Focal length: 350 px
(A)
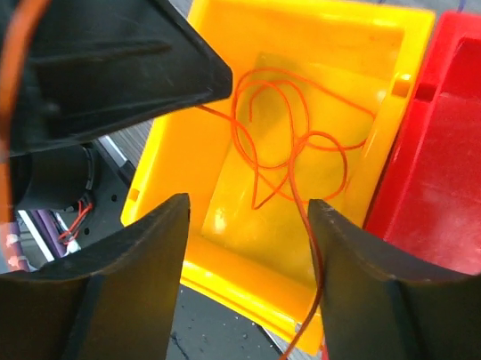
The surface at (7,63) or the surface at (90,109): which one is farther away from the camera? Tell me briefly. the surface at (90,109)
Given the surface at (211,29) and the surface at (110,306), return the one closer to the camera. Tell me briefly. It looks like the surface at (110,306) is nearer.
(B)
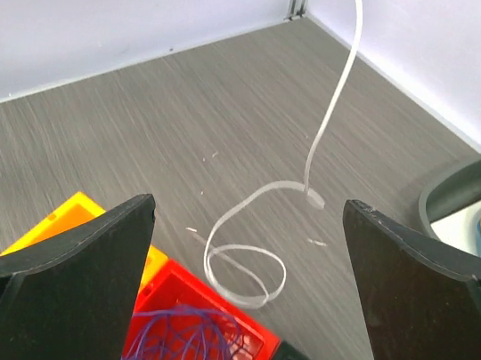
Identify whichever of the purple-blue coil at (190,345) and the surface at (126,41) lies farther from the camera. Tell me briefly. I think the surface at (126,41).
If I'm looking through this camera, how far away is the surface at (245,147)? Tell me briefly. Around 50.8 cm.
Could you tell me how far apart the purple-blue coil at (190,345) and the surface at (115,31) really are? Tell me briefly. I'd say 53.0 cm.
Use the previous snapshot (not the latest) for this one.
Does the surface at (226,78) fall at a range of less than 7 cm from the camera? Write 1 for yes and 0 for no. 0
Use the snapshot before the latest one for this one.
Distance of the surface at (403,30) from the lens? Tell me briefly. I'd estimate 14.1 cm.
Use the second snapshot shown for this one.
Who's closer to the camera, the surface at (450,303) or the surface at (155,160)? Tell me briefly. The surface at (450,303) is closer to the camera.
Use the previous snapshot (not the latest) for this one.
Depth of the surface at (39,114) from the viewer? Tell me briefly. Somewhere near 9.3 cm.
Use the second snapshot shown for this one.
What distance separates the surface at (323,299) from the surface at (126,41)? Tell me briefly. Somewhere around 55.0 cm.
